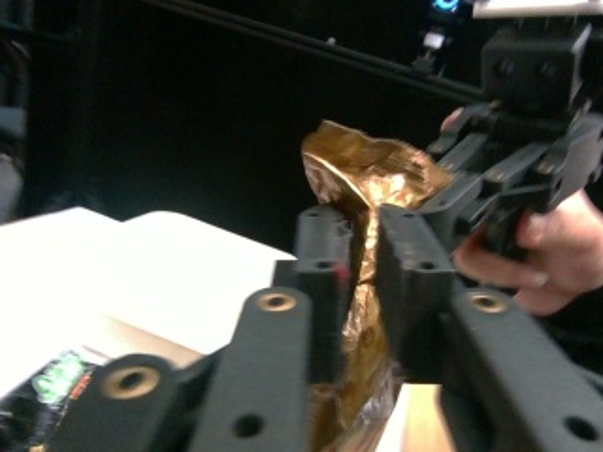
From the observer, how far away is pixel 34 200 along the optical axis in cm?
142.5

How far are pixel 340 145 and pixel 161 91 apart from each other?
122.9 cm

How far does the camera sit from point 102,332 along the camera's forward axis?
1.093 ft

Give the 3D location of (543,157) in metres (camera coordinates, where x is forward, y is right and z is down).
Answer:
(0.179, 0.109, -0.031)

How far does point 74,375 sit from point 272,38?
98.9 centimetres

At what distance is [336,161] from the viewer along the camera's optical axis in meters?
0.140

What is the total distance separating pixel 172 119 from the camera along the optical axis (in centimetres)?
124.5

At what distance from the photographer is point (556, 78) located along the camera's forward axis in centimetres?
18.9

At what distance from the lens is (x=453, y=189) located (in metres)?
0.155

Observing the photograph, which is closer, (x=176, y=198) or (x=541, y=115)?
(x=541, y=115)

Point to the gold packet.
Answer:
[372, 179]

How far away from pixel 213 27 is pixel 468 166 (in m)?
1.134

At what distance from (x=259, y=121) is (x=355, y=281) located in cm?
111.0

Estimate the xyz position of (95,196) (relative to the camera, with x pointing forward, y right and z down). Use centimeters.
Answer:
(139.0, -68.7, -9.8)

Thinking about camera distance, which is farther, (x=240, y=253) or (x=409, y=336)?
(x=240, y=253)

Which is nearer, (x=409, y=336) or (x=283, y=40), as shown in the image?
(x=409, y=336)

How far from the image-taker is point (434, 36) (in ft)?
3.356

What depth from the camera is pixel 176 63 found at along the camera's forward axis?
1.199 metres
